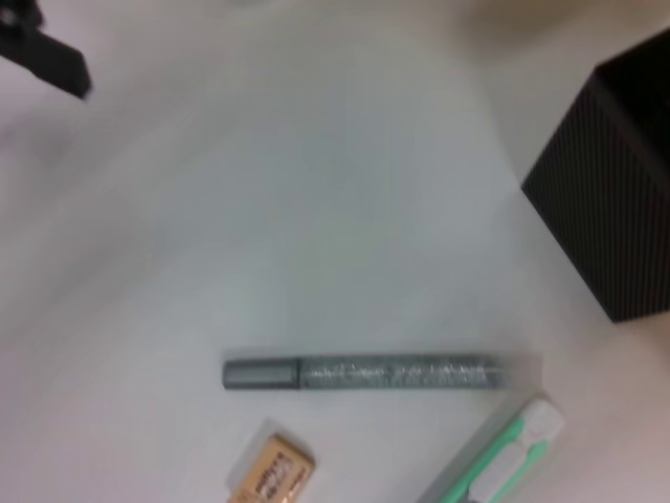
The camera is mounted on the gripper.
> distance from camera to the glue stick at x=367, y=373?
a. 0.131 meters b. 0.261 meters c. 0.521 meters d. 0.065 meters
b. 0.261 meters
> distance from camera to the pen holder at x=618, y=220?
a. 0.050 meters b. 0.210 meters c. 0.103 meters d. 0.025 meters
b. 0.210 meters
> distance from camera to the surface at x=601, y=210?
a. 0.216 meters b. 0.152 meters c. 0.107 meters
a. 0.216 meters
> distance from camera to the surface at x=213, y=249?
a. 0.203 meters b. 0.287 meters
b. 0.287 meters
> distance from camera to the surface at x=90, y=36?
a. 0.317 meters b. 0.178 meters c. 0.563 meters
a. 0.317 meters
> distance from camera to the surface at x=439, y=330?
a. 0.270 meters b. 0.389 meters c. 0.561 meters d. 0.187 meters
a. 0.270 meters
